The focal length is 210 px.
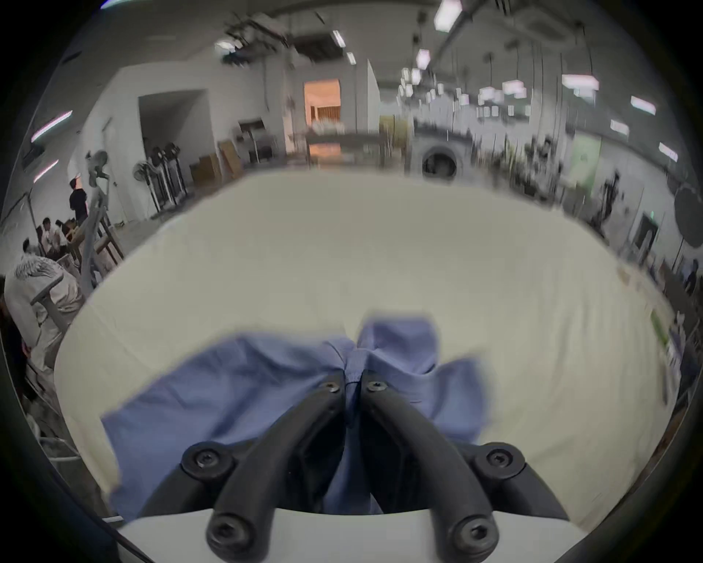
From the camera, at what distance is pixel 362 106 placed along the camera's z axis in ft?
15.688

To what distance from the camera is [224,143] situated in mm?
3721

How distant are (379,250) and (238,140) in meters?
6.187

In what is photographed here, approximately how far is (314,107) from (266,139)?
6.801ft

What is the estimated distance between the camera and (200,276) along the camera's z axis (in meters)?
0.297

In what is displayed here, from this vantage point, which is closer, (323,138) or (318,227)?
(318,227)

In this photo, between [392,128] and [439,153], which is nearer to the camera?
[439,153]

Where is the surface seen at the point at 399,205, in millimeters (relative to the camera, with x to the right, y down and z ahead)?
(124, -203, 519)

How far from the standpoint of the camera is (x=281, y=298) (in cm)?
26.9

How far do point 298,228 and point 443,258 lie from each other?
29.1cm

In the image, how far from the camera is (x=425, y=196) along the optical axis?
23.48 inches

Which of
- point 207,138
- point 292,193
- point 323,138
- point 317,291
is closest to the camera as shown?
point 317,291

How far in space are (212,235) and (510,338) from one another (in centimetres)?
59.2

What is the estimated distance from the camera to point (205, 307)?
250mm

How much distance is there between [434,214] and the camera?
49.0 cm

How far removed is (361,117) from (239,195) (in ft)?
21.249

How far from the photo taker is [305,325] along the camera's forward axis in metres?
0.237

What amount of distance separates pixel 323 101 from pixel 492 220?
7.340 metres

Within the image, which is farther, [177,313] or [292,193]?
[292,193]

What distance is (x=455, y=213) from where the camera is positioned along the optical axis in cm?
50.3

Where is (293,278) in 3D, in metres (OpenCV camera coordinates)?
(-0.087, -0.005, 0.299)

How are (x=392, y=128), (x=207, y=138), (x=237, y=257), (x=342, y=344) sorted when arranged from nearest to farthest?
(x=342, y=344) < (x=237, y=257) < (x=207, y=138) < (x=392, y=128)

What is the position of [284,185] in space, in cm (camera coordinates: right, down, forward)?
(-24.6, -35.0, 67.6)
